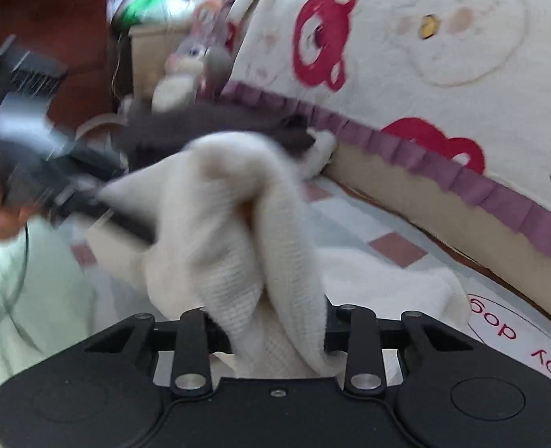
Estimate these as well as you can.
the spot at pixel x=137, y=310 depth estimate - 0.282 metres
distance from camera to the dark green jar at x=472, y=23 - Not in frame
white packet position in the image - Not found
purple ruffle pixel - x=461, y=175
